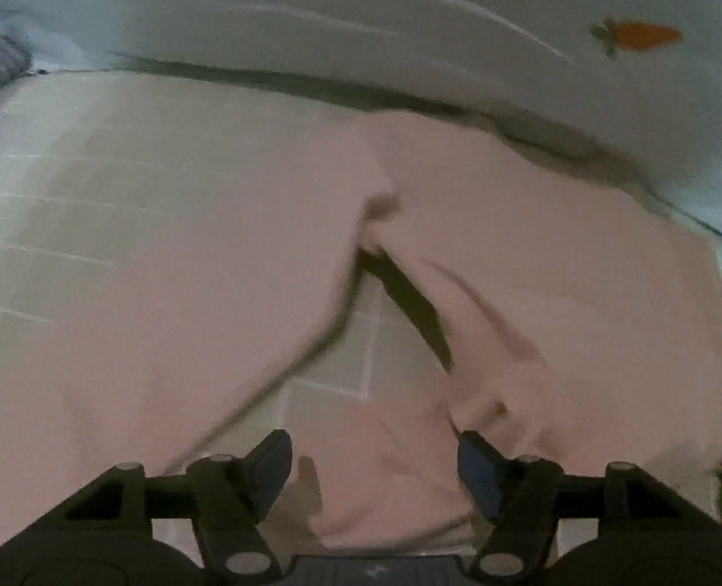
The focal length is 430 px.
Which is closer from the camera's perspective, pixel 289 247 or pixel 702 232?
pixel 289 247

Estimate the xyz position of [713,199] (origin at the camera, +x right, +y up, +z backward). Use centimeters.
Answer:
(39.0, 11.7, -34.8)

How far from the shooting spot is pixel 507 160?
13.62 inches

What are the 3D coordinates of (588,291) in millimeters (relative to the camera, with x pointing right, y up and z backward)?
(159, 4, -268)

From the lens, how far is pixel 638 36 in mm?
212

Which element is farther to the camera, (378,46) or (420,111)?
(420,111)

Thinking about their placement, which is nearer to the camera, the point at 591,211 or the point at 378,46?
the point at 378,46

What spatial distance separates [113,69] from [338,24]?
255mm

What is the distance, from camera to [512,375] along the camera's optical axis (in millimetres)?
213

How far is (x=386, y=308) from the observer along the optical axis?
0.742ft

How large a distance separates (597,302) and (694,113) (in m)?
0.20

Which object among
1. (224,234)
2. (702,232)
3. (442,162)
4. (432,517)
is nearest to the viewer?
(432,517)

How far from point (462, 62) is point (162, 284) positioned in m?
0.26

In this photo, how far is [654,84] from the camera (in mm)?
242

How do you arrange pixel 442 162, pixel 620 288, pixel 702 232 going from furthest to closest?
pixel 702 232 → pixel 442 162 → pixel 620 288

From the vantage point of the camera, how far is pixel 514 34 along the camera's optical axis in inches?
9.62

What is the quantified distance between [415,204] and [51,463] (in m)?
0.26

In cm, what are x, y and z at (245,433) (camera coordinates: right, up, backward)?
(-5.1, -6.0, -17.3)

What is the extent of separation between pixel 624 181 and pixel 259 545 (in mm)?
452

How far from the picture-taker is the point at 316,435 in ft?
0.58

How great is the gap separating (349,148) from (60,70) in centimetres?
36.7

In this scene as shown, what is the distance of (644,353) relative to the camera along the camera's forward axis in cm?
24.5

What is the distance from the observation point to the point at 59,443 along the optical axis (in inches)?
5.91
